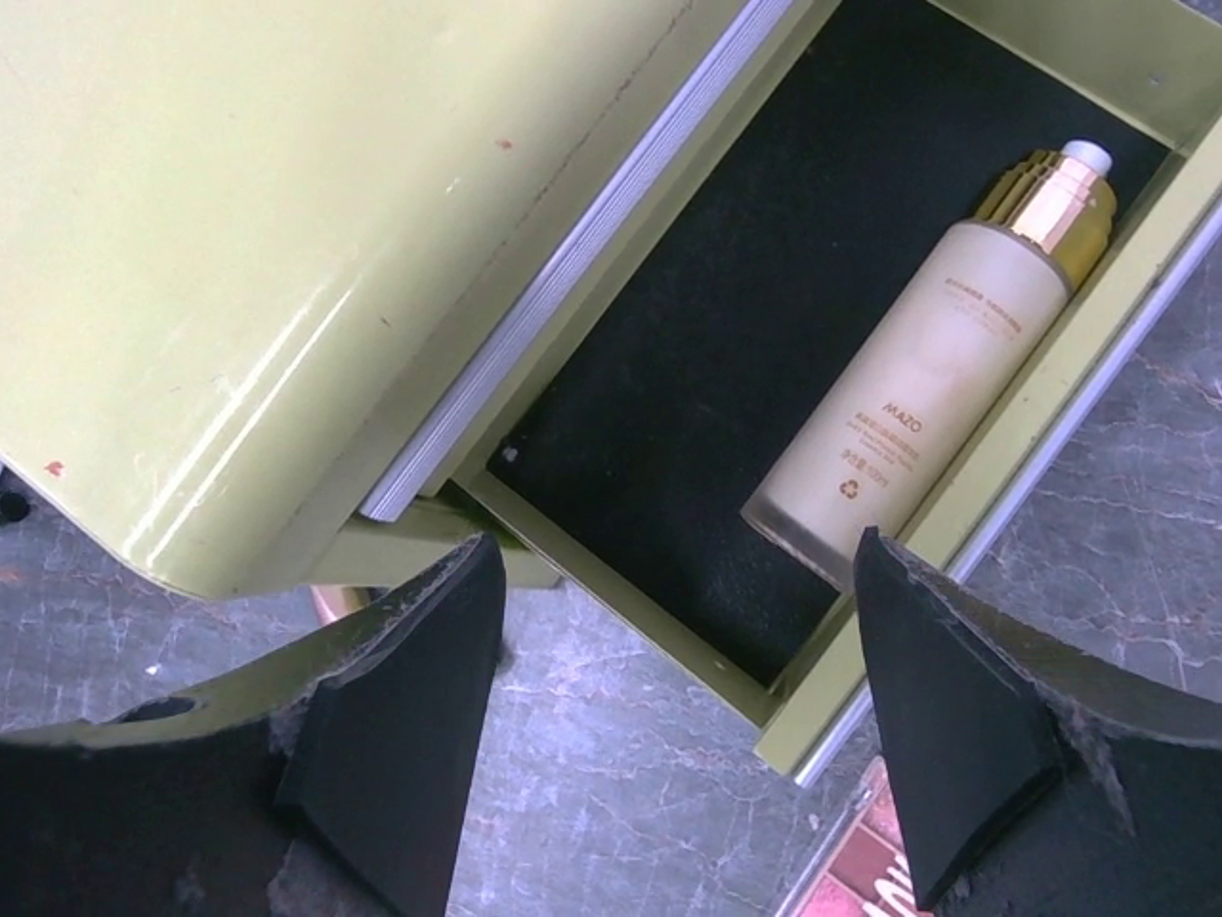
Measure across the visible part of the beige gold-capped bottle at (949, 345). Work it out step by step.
True span ≈ 15.2 cm
Edges: (795, 555), (1096, 146)
Apparent span = sqrt((1096 - 795)^2 + (555 - 146)^2) = 508 px
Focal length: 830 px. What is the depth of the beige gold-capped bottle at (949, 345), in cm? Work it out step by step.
Distance from the camera = focal length * true span / apparent span = 830 * 15.2 / 508 = 24.8 cm
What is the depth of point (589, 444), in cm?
28.9
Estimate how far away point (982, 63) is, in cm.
28.8
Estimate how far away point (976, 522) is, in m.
0.22
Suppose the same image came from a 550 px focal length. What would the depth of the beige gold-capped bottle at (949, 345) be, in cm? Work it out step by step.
Distance from the camera = focal length * true span / apparent span = 550 * 15.2 / 508 = 16.5 cm
